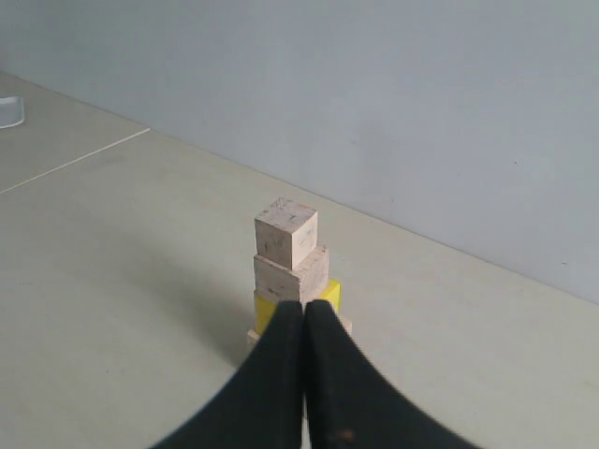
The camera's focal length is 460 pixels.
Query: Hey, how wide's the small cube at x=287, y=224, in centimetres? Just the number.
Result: 6.1
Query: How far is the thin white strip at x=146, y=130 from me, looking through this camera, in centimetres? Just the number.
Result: 106.5
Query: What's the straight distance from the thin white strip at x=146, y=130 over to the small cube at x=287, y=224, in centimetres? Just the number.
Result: 77.0
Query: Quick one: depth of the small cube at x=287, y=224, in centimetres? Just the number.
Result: 40.1
